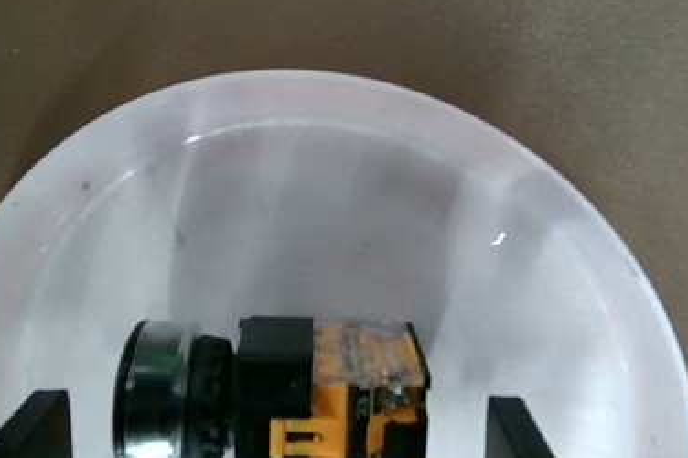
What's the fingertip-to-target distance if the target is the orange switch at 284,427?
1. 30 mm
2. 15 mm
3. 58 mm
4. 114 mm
2.

